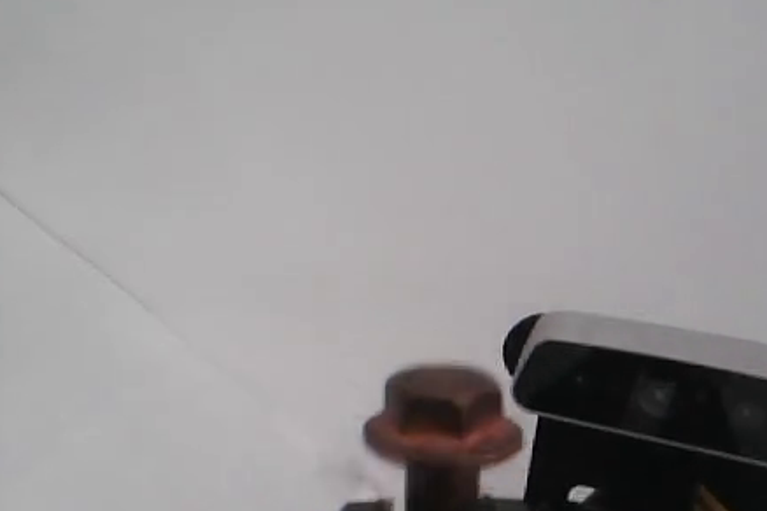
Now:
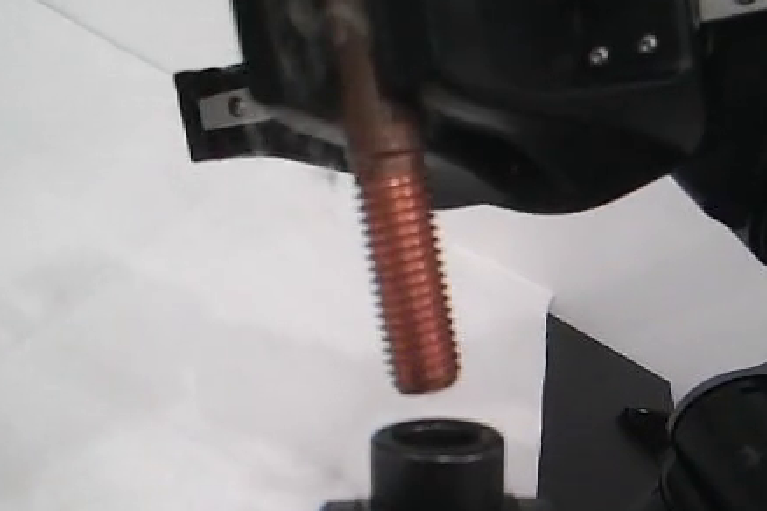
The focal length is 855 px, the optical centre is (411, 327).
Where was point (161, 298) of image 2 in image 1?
[59, 489]
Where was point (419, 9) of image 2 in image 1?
moved
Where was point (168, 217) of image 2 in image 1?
[78, 400]
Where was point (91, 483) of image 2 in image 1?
out of view
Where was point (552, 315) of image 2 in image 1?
out of view
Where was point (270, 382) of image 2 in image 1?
out of view
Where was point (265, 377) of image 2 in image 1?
out of view
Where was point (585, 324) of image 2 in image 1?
out of view
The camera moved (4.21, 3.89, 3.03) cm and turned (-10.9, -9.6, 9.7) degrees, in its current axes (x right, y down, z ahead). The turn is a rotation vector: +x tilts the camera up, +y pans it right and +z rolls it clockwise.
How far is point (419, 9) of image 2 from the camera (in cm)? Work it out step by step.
Same point in image 1: it moved, so can't triangulate
Depth ≈ 12.0 cm
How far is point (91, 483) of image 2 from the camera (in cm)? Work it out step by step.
Same point in image 1: out of view, so can't triangulate
Depth ≈ 39.5 cm
